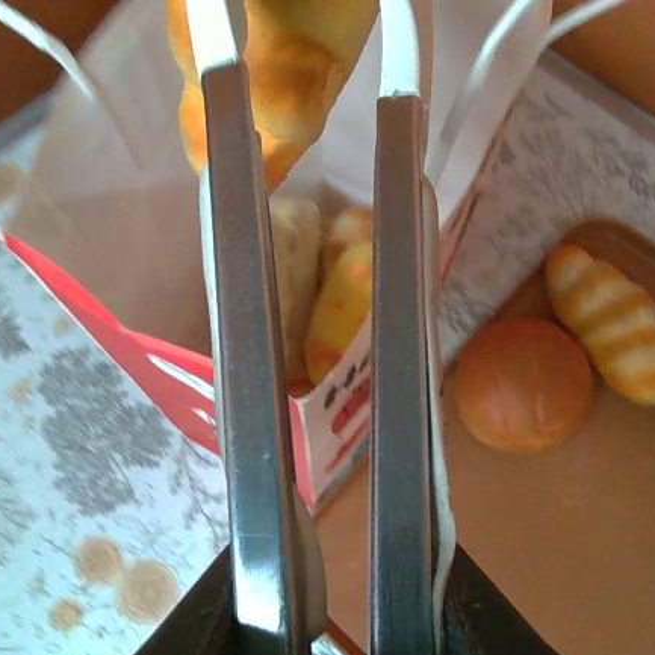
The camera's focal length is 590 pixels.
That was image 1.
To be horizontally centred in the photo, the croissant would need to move left.
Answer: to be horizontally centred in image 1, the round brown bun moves left.
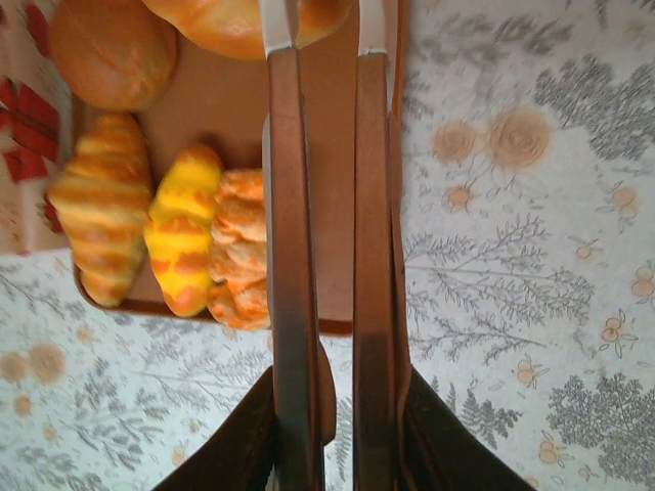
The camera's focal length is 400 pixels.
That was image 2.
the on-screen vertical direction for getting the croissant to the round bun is up
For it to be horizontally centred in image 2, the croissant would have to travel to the right.
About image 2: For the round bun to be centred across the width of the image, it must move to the right.
